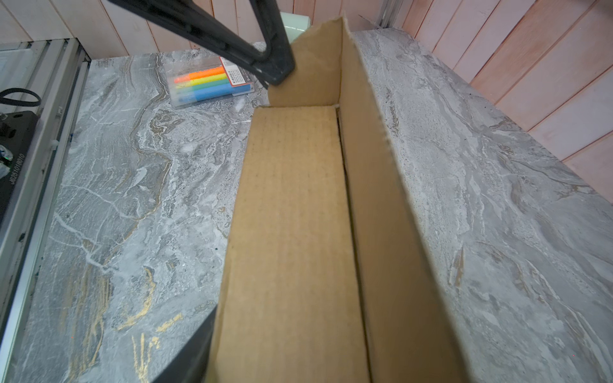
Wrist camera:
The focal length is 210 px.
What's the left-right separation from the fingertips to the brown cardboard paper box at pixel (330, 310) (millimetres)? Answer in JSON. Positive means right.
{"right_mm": 14}
